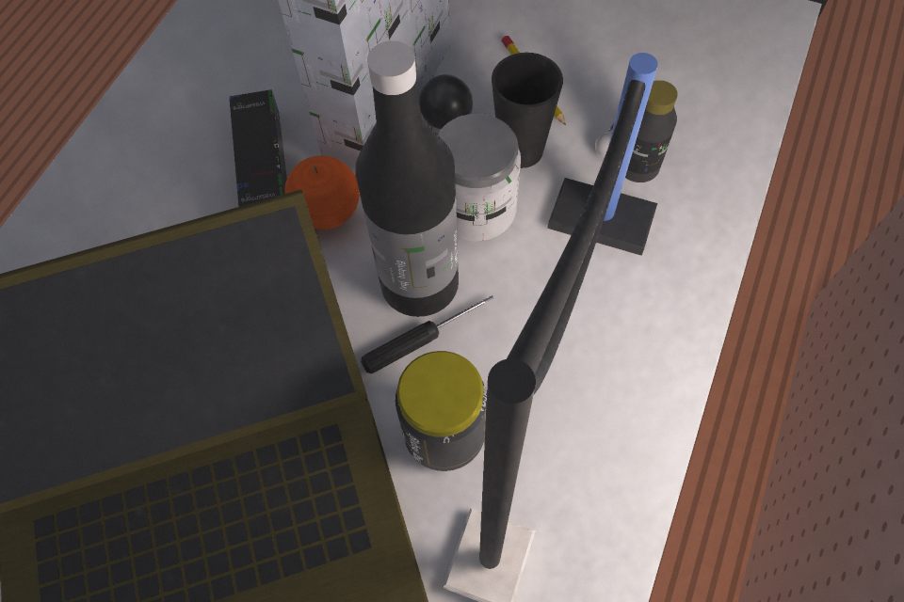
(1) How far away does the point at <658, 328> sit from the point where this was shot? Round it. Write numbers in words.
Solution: Seventy-four centimetres
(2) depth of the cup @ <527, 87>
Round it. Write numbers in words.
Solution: Seventy-nine centimetres
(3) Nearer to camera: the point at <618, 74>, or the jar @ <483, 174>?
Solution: The jar @ <483, 174>
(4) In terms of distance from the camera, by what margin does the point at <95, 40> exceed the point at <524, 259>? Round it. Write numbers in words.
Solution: One hundred one centimetres
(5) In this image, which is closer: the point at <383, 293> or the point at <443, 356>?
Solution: The point at <443, 356>
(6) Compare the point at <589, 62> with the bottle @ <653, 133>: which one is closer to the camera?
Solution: The bottle @ <653, 133>
